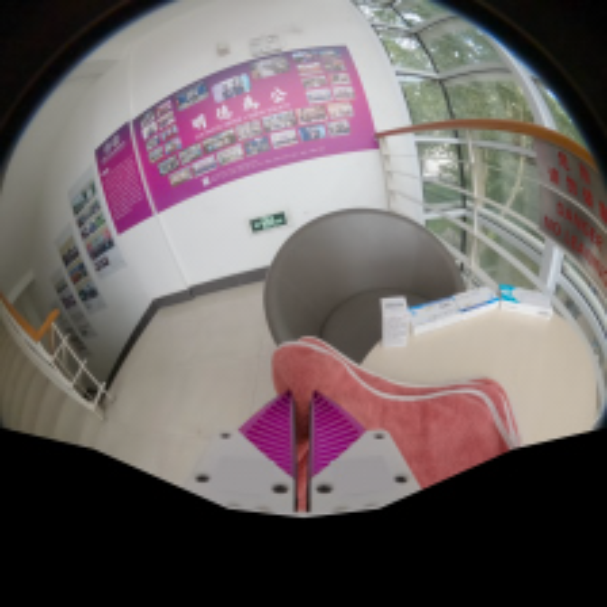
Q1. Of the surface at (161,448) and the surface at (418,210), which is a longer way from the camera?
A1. the surface at (418,210)

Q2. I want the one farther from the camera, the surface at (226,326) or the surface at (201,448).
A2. the surface at (226,326)

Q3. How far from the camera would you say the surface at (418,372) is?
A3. 0.33 m

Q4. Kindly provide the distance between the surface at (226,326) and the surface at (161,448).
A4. 1.16 m

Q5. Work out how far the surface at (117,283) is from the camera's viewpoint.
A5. 2.37 m

